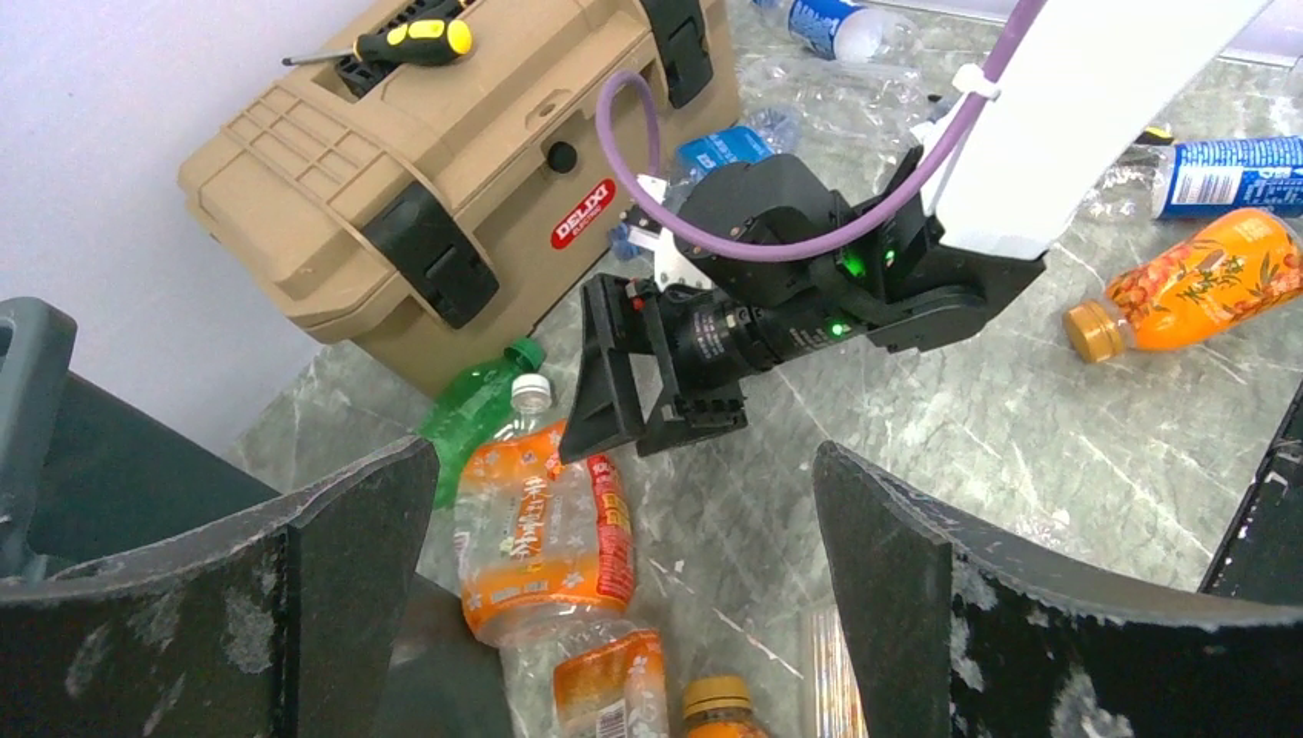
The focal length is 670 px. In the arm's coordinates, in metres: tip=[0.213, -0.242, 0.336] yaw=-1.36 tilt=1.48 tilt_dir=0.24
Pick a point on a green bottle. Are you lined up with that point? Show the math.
Green bottle: at (467, 415)
Going straight down, the gripper lands at: (783, 681)
Gap right in the image: about -0.221 m
Gap up in the image: about 0.189 m
Image right, in the arm's axes = (cos(yaw), sin(yaw)) = (cos(-1.36), sin(-1.36)) = (0.209, -0.978)
Image up, in the arm's axes = (-sin(yaw), cos(yaw)) = (0.978, 0.209)
Move = gap right * image right + gap up * image up = -0.221 * (0.209, -0.978) + 0.189 * (0.978, 0.209) = (0.139, 0.256) m
New position = tip + move = (0.213, -0.242) + (0.139, 0.256) = (0.352, 0.014) m
Distance to move = sqrt(0.139^2 + 0.256^2) = 0.291 m
Lined up (within 0.02 m)? 0.291 >= 0.02, so no
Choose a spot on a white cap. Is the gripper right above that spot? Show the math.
White cap: at (530, 388)
Going straight down, the gripper lands at: (783, 681)
Gap right in the image: about -0.169 m
Gap up in the image: about 0.206 m
Image right, in the arm's axes = (cos(yaw), sin(yaw)) = (cos(-1.36), sin(-1.36)) = (0.209, -0.978)
Image up, in the arm's axes = (-sin(yaw), cos(yaw)) = (0.978, 0.209)
Move = gap right * image right + gap up * image up = -0.169 * (0.209, -0.978) + 0.206 * (0.978, 0.209) = (0.166, 0.208) m
New position = tip + move = (0.213, -0.242) + (0.166, 0.208) = (0.379, -0.034) m
Distance to move = sqrt(0.166^2 + 0.208^2) = 0.266 m
Lined up (within 0.02 m)? 0.266 >= 0.02, so no
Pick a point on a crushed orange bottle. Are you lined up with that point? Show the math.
Crushed orange bottle: at (1228, 272)
Going straight down, the gripper lands at: (783, 681)
Gap right in the image: about 0.287 m
Gap up in the image: about 0.198 m
Image right, in the arm's axes = (cos(yaw), sin(yaw)) = (cos(-1.36), sin(-1.36)) = (0.209, -0.978)
Image up, in the arm's axes = (-sin(yaw), cos(yaw)) = (0.978, 0.209)
Move = gap right * image right + gap up * image up = 0.287 * (0.209, -0.978) + 0.198 * (0.978, 0.209) = (0.254, -0.239) m
New position = tip + move = (0.213, -0.242) + (0.254, -0.239) = (0.467, -0.481) m
Distance to move = sqrt(0.254^2 + (-0.239)^2) = 0.349 m
Lined up (within 0.02 m)? 0.349 >= 0.02, so no
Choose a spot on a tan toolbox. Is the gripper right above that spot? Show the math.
Tan toolbox: at (414, 203)
Going straight down, the gripper lands at: (783, 681)
Gap right in the image: about -0.188 m
Gap up in the image: about 0.256 m
Image right, in the arm's axes = (cos(yaw), sin(yaw)) = (cos(-1.36), sin(-1.36)) = (0.209, -0.978)
Image up, in the arm's axes = (-sin(yaw), cos(yaw)) = (0.978, 0.209)
Move = gap right * image right + gap up * image up = -0.188 * (0.209, -0.978) + 0.256 * (0.978, 0.209) = (0.211, 0.237) m
New position = tip + move = (0.213, -0.242) + (0.211, 0.237) = (0.424, -0.005) m
Distance to move = sqrt(0.211^2 + 0.237^2) = 0.317 m
Lined up (within 0.02 m)? 0.317 >= 0.02, so no
